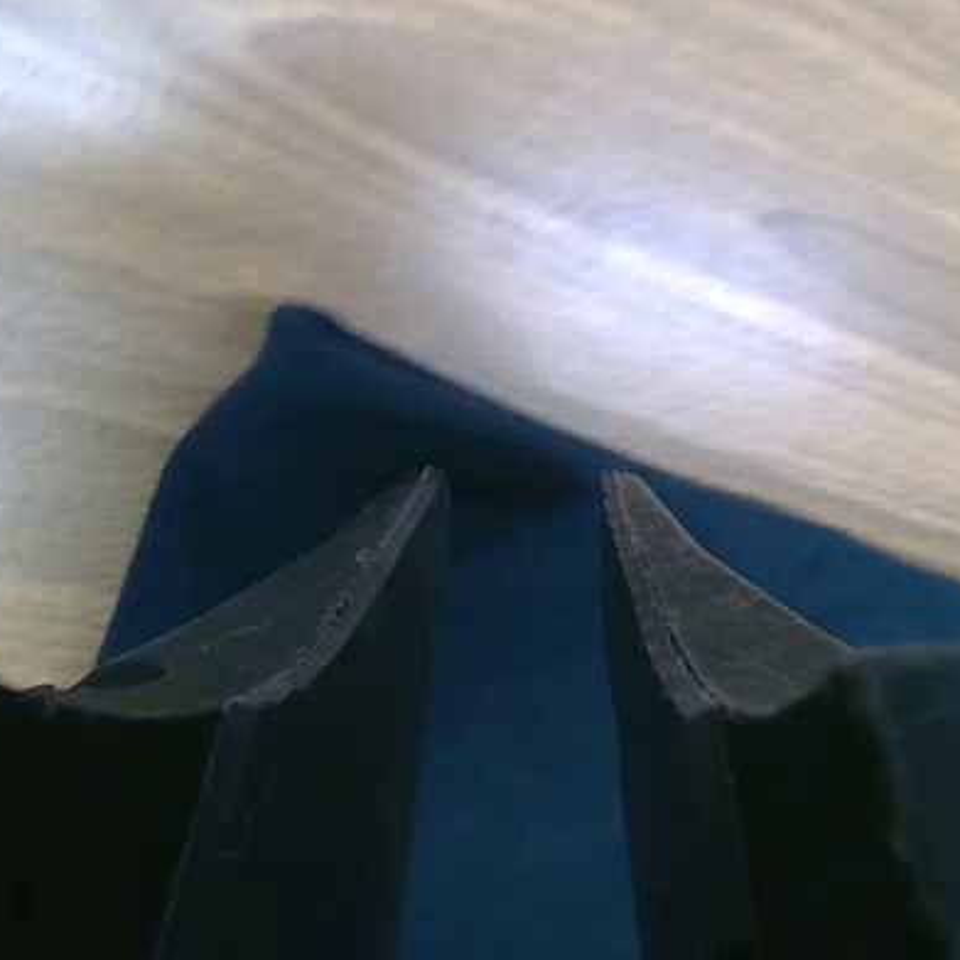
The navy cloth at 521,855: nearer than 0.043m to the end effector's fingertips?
nope
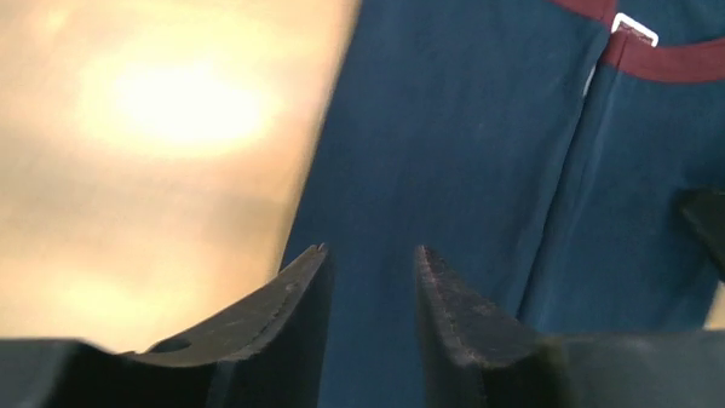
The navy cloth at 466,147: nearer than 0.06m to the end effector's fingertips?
nope
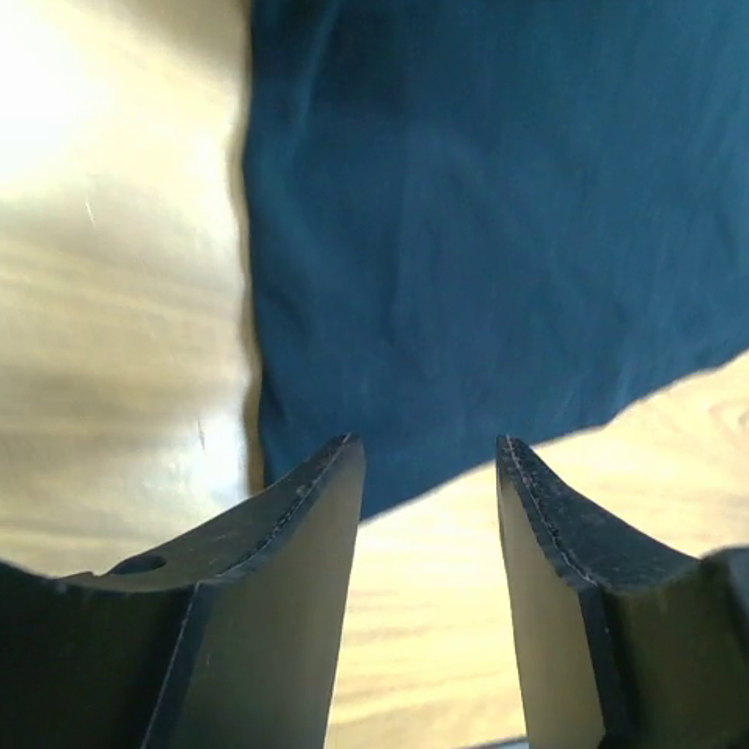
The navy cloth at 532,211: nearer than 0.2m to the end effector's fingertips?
yep
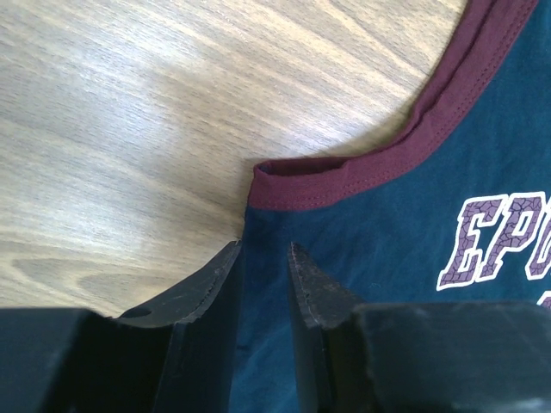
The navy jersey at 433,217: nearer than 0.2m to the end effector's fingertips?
yep
